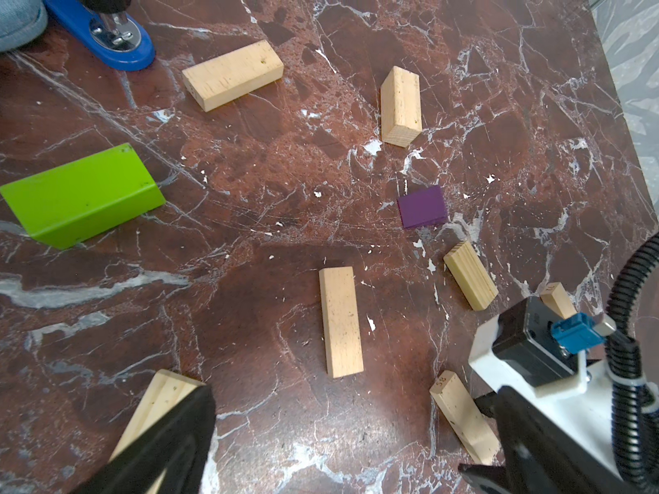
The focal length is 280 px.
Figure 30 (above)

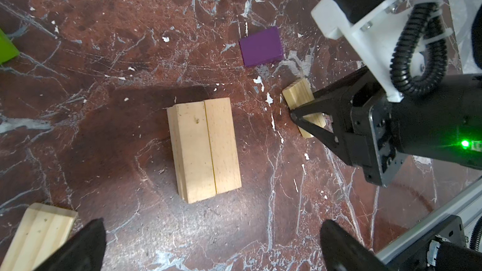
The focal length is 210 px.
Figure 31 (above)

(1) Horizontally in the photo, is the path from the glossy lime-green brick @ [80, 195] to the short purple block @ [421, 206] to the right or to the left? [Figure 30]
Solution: right
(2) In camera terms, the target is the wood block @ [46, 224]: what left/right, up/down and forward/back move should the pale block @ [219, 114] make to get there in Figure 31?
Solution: left: 11.8 cm, down: 6.9 cm and back: 4.3 cm
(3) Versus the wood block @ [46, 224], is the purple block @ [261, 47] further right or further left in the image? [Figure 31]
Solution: right
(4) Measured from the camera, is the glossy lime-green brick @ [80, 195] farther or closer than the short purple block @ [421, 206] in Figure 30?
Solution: closer
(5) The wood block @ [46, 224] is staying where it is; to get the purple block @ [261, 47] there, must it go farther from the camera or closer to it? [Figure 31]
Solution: closer
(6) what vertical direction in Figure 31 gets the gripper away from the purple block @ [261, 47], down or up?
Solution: down
